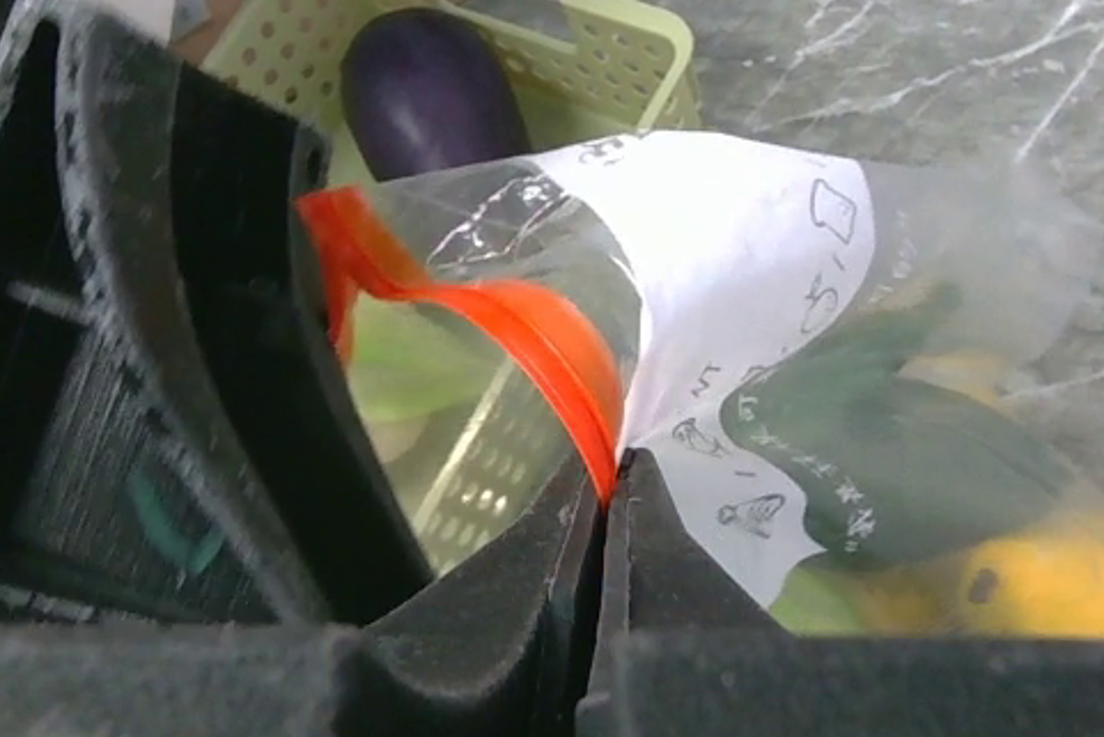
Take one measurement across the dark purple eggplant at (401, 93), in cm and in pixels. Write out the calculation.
Real size ≈ 7.1 cm
Endpoints: (342, 105), (502, 74)
Apparent size = sqrt((502 - 342)^2 + (105 - 74)^2) = 163 px
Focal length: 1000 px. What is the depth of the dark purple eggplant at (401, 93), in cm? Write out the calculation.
Depth = focal length * real size / apparent size = 1000 * 7.1 / 163 = 43.6 cm
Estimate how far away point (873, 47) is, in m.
0.445
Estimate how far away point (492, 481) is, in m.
0.363
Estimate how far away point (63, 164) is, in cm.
12.6
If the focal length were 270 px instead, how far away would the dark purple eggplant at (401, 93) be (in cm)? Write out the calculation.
Depth = focal length * real size / apparent size = 270 * 7.1 / 163 = 11.8 cm
